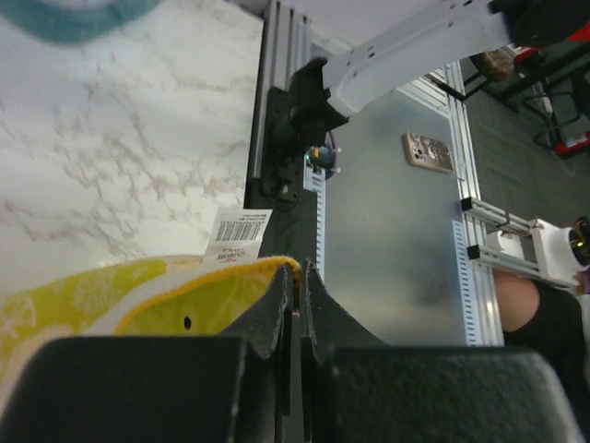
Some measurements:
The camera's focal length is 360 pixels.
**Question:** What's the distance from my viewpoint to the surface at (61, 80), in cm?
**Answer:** 41.3 centimetres

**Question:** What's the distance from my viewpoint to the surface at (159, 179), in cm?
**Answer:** 44.6 centimetres

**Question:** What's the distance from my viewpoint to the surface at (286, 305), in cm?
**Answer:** 9.7 centimetres

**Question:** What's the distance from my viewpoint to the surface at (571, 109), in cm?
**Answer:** 331.4 centimetres

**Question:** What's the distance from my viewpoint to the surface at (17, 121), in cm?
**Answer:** 37.8 centimetres

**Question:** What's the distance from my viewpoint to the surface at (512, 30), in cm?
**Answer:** 33.8 centimetres

